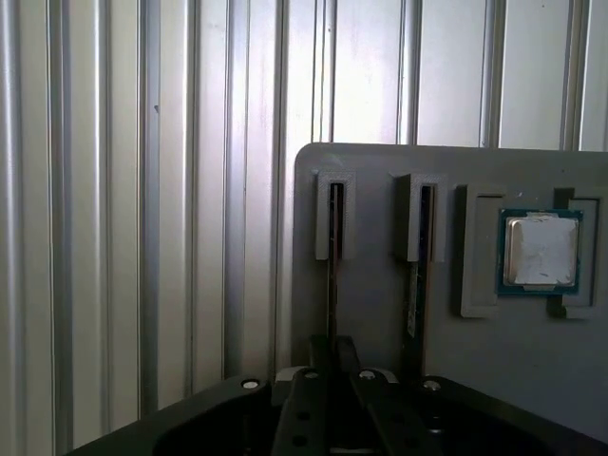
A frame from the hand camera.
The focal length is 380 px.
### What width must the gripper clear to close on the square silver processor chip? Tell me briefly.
To fit around the square silver processor chip, the fingers should spread 1.2 inches.

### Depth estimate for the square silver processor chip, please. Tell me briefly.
The depth of the square silver processor chip is 6.2 inches.

